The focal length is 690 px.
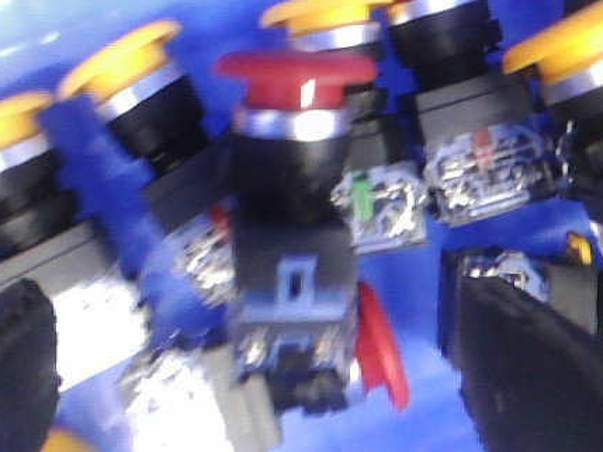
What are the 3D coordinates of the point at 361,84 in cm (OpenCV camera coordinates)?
(1.6, -3.8, 18.6)

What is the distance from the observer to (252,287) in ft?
0.512

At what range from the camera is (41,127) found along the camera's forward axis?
0.186m

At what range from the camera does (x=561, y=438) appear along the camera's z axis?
88mm

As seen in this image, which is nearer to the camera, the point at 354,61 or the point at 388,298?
the point at 354,61

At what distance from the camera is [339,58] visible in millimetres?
147

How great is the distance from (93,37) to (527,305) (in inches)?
6.15

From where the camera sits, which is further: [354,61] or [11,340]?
[354,61]

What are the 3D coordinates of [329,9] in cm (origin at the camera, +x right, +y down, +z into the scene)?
(0.7, -5.7, 17.9)

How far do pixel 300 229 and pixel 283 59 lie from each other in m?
0.037

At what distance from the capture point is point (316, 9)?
17.8 cm

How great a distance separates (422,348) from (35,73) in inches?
5.79

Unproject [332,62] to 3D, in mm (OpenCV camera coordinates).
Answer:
(7, -35, 145)

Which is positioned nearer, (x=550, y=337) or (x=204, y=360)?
(x=550, y=337)

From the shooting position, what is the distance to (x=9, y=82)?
20.2 cm

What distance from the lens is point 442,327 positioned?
0.220 meters

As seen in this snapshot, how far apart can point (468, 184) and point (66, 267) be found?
11.1 cm

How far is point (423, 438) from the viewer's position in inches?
9.02

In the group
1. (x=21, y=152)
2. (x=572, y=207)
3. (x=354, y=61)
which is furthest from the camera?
(x=572, y=207)

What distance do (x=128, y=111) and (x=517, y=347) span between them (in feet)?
0.392

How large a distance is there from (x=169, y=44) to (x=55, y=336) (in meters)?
0.122

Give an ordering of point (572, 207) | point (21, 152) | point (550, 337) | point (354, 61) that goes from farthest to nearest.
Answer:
point (572, 207) → point (21, 152) → point (354, 61) → point (550, 337)

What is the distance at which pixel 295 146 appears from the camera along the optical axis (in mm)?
150
